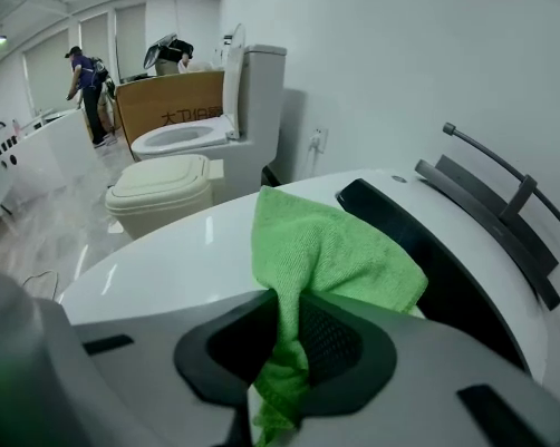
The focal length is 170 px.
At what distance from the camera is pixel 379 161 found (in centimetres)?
33.0

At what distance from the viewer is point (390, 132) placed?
28.1cm

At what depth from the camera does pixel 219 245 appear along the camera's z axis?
0.156 meters

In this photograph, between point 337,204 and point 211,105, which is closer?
point 337,204

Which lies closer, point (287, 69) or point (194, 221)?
point (194, 221)

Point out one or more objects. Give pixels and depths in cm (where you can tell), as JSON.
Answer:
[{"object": "lid", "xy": [181, 255], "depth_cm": 15.1}, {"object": "green cloth", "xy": [319, 243], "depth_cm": 11.1}, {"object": "person", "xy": [86, 86]}]

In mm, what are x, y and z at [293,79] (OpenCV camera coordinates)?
(48, -571, 534)

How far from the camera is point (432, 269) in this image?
0.341ft

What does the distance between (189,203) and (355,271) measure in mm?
364

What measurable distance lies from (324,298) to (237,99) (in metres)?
0.593

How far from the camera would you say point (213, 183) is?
392 mm

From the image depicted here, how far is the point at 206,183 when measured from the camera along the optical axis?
37.6 centimetres

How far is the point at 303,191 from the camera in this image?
0.200 m

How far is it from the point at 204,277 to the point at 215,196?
0.333m

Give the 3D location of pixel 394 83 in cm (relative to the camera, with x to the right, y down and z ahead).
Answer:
(22.6, -27.9, 22.6)

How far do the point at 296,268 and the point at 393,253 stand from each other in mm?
73

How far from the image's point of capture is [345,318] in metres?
0.068

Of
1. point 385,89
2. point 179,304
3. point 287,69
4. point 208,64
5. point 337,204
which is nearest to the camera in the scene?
point 179,304
